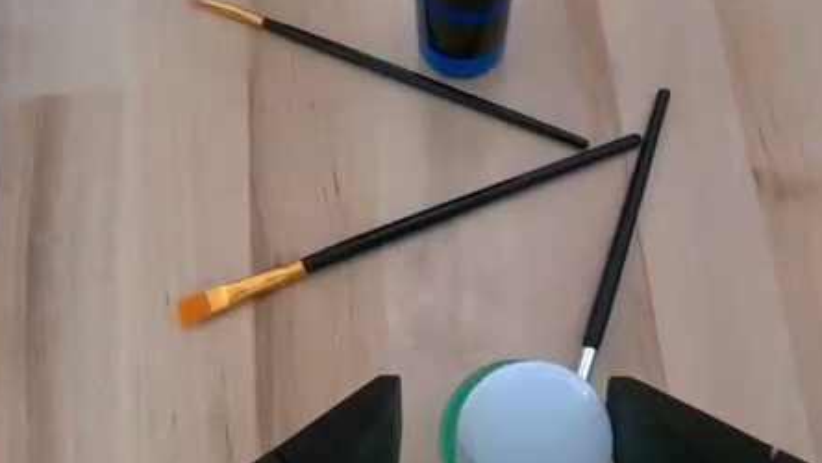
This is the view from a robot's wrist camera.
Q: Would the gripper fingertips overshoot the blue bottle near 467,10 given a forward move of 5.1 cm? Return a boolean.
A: false
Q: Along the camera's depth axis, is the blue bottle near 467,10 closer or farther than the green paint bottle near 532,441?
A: farther
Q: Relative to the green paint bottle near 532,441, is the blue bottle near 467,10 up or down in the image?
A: up
